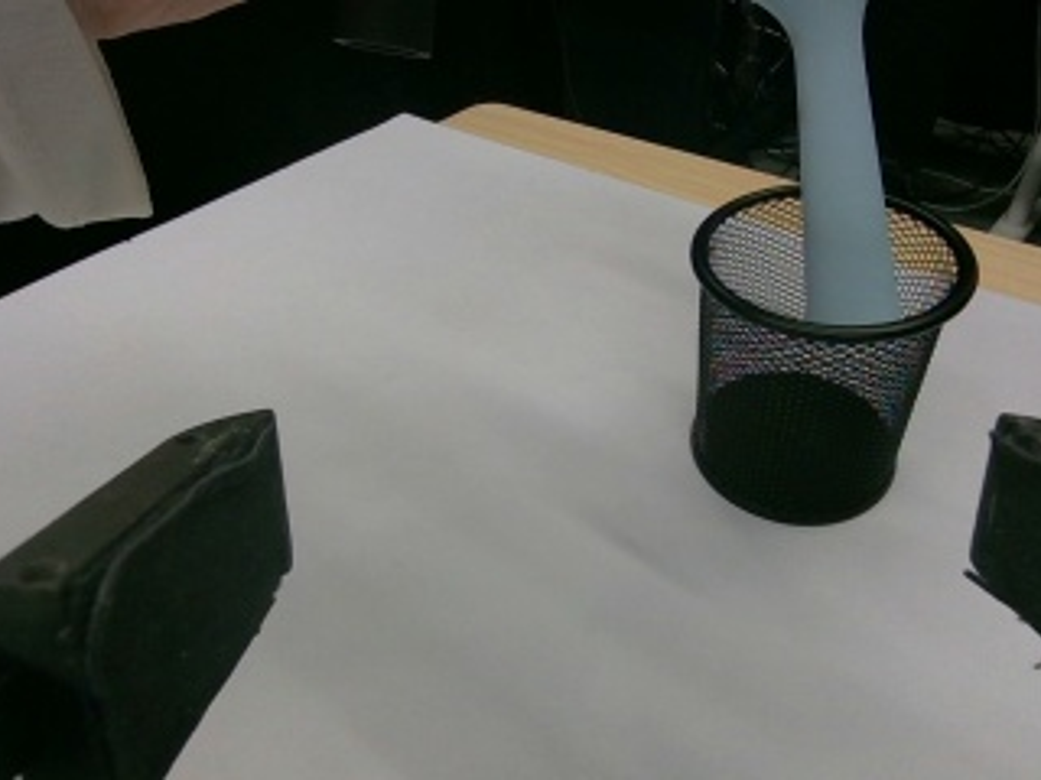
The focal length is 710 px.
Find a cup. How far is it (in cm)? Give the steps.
Pixel: (808, 381)
Endpoints: (701, 355), (928, 355)
Span in pixels = 928 − 701 = 227 px
Real span ≈ 7.2 cm
Distance = focal length × real span / span in pixels = 710 × 7.2 / 227 = 22.5 cm
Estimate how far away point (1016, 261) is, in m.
0.420
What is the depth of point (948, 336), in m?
0.343
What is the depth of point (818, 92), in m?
0.214
